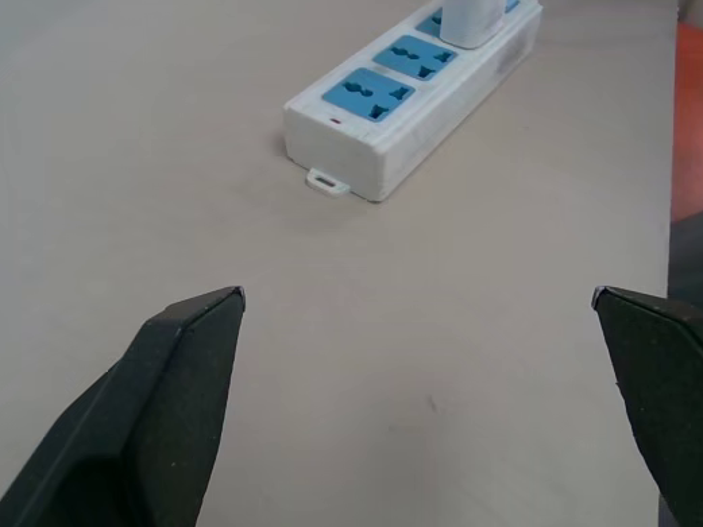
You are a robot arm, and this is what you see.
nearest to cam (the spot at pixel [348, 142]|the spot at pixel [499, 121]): spot at pixel [348, 142]
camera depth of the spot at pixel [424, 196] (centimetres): 24.6
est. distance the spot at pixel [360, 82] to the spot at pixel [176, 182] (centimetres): 9.8
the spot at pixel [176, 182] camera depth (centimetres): 25.1
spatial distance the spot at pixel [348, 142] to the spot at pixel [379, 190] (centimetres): 2.6
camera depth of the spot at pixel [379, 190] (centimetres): 23.8
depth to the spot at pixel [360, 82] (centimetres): 24.7
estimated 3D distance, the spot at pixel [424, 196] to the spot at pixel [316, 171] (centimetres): 5.2
